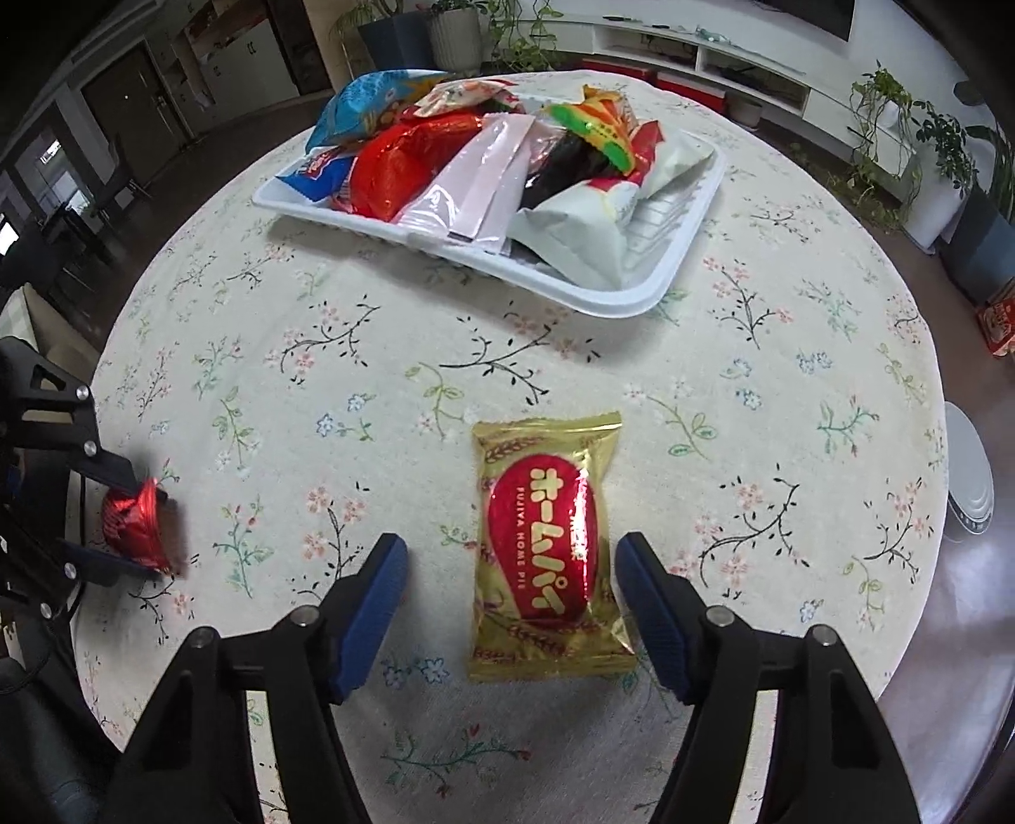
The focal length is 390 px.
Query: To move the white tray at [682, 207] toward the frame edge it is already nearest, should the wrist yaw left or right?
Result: left
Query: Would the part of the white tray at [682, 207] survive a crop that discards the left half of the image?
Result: yes
